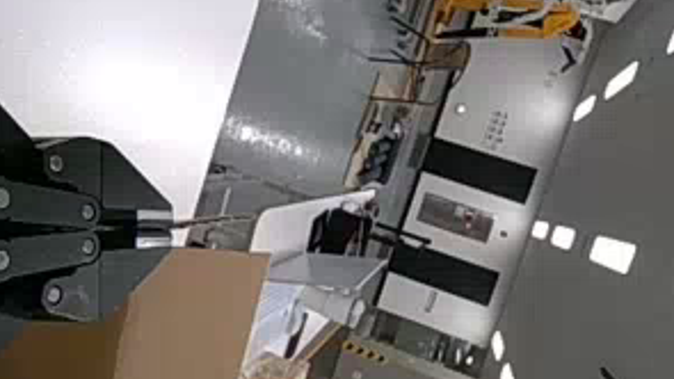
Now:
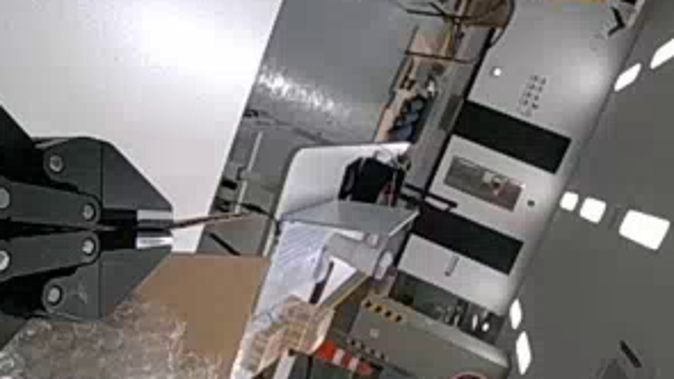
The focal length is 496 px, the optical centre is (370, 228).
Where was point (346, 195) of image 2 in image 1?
[314, 247]
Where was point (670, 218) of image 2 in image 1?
[636, 241]
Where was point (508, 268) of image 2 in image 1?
[486, 300]
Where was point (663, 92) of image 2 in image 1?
[621, 122]
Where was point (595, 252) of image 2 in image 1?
[568, 279]
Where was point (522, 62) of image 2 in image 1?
[483, 100]
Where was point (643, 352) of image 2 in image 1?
[624, 378]
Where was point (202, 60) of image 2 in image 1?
[156, 155]
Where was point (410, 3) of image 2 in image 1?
[370, 51]
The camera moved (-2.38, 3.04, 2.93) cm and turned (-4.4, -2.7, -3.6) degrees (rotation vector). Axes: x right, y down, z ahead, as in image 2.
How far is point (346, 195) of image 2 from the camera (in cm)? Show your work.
In image 1: (314, 247)
Lens distortion: small
Without the rotation = (314, 247) rotated by (4.4, 2.7, 3.6) degrees = (338, 206)
Disparity in y = 206 - 195 = 11 px
Pixels from centre = 206 - 228 = -22 px
Depth = (focal length * move down - pixels from centre * move ahead) / disparity = (496 * 3.04 - (-22) * 2.93) / 11 = (1507.84 - (-64.46)) / 11 = 1572.3 / 11 = 142.9 cm
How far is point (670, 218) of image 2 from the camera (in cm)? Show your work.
In image 1: (636, 241)
Lens distortion: small
Without the rotation = (636, 241) rotated by (4.4, 2.7, 3.6) degrees = (667, 221)
Disparity in x = 667 - 670 = -3 px, too small to triangulate
Estimated depth ~ 449.3 cm
